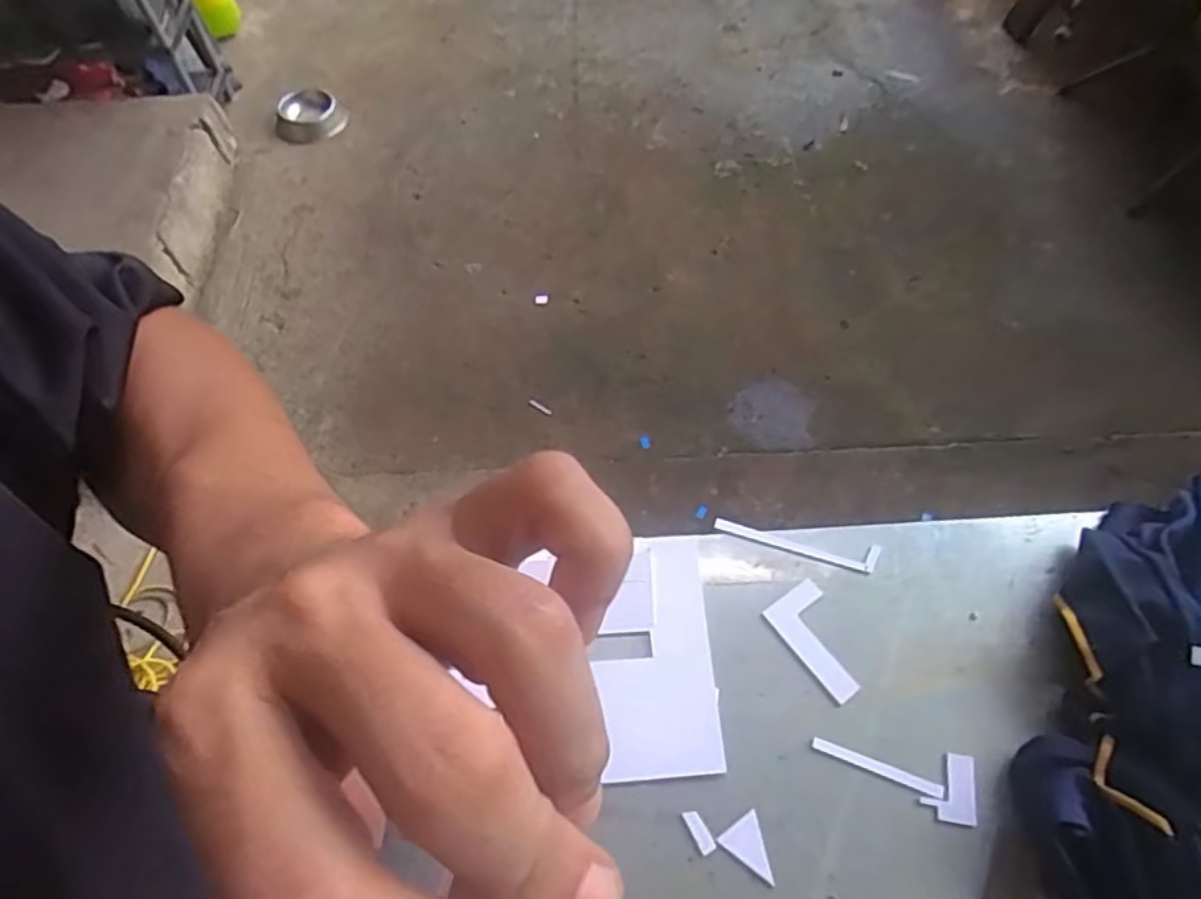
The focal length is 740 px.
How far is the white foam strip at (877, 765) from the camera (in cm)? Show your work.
Edge pixels: (811, 743), (944, 794)
Real span: about 9.6 cm
Apparent span = sqrt((944 - 811)^2 + (794 - 743)^2) = 142 px
Depth = focal length * real span / apparent span = 740 * 9.6 / 142 = 50.0 cm
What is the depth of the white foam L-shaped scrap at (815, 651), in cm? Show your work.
Edge pixels: (782, 596), (858, 691)
Real span: about 8.9 cm
Apparent span = sqrt((858 - 782)^2 + (691 - 596)^2) = 122 px
Depth = focal length * real span / apparent span = 740 * 8.9 / 122 = 54.0 cm
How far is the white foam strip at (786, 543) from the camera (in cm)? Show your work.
Edge pixels: (713, 528), (879, 558)
Real span: about 13.3 cm
Apparent span = sqrt((879 - 713)^2 + (558 - 528)^2) = 169 px
Depth = focal length * real span / apparent span = 740 * 13.3 / 169 = 58.2 cm
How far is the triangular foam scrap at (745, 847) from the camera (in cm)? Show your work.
Edge pixels: (750, 810), (771, 887)
Real span: about 5.2 cm
Apparent span = sqrt((771 - 750)^2 + (887 - 810)^2) = 80 px
Depth = focal length * real span / apparent span = 740 * 5.2 / 80 = 48.1 cm
